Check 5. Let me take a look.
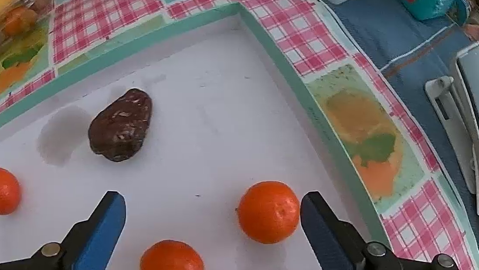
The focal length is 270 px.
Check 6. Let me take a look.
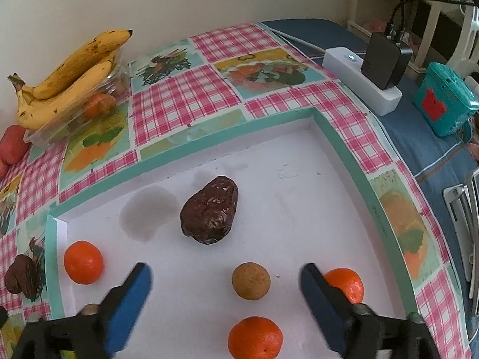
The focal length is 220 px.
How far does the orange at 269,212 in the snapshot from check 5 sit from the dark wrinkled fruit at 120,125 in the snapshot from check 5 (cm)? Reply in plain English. About 10.4 cm, straight-line.
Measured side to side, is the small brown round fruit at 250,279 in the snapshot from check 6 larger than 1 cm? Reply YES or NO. YES
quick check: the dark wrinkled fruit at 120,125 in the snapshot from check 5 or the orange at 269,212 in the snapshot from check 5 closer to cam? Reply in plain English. It looks like the orange is nearer.
